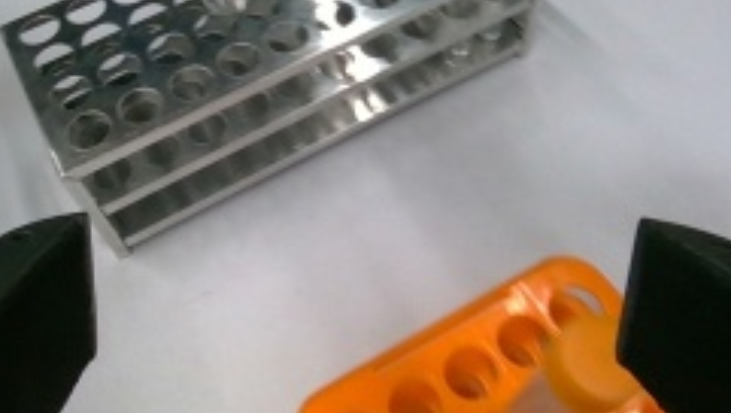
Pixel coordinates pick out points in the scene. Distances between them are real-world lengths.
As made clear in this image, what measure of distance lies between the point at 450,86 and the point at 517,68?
38 mm

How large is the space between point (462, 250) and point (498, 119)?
0.08m

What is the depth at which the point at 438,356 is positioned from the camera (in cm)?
23.3

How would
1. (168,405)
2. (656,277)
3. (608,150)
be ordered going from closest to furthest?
(656,277) < (168,405) < (608,150)

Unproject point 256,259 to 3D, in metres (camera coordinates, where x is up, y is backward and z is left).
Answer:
(-0.025, -0.309, 0.052)

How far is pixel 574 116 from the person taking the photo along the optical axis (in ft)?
1.15

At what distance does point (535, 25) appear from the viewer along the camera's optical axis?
38.6 cm

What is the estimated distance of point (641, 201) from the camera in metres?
0.32

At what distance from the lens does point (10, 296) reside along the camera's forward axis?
0.07 m

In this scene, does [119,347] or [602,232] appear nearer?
[119,347]

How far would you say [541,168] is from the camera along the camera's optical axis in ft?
1.10

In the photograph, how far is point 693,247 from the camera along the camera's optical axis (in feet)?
0.28

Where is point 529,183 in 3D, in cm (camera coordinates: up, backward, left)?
(1.1, -32.9, -7.8)

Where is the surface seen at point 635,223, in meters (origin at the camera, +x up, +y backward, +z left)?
(-0.007, -0.317, -0.122)

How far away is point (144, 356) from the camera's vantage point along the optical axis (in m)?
0.28

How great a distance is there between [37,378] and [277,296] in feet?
0.73

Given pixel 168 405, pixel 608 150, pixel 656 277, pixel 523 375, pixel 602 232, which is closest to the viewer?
pixel 656 277

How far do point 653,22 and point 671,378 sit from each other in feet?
1.11

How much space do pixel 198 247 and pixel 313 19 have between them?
120mm

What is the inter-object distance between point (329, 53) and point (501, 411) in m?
0.16

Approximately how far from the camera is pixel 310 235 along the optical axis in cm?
31.6

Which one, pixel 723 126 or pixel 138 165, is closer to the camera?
pixel 138 165

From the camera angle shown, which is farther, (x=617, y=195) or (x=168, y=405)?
(x=617, y=195)
